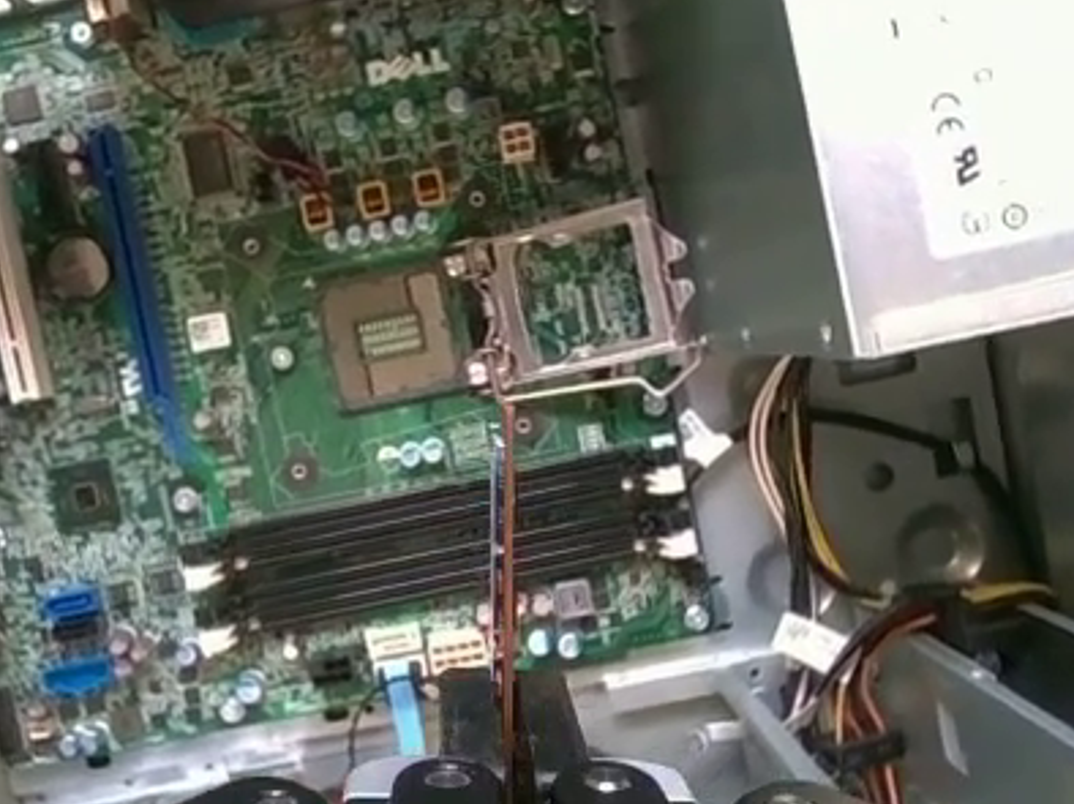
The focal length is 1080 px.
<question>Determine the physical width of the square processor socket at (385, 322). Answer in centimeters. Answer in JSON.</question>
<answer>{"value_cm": 4.1}</answer>
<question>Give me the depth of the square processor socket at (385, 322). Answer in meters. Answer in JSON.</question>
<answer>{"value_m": 0.349}</answer>
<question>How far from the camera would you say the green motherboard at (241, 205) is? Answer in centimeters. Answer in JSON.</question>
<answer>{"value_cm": 34.9}</answer>
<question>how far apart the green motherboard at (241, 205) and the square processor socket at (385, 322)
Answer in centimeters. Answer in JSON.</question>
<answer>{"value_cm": 6.0}</answer>
